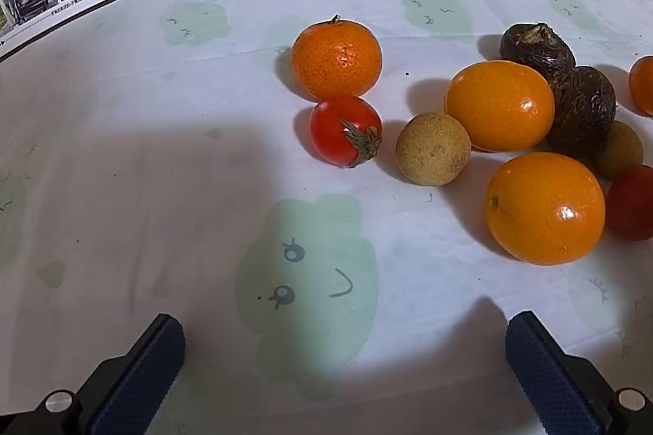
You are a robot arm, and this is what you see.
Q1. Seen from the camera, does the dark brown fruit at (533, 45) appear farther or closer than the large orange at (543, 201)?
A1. farther

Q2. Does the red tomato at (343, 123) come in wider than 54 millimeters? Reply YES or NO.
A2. NO

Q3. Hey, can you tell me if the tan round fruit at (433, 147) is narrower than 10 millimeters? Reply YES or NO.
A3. NO

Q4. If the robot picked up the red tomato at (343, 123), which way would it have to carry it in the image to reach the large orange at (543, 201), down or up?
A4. down

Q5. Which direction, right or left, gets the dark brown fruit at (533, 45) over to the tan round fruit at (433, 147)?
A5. left

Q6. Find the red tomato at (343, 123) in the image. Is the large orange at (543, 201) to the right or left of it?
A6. right

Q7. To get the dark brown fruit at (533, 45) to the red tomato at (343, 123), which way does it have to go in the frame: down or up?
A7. down

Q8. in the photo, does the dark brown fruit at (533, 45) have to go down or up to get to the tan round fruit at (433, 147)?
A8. down

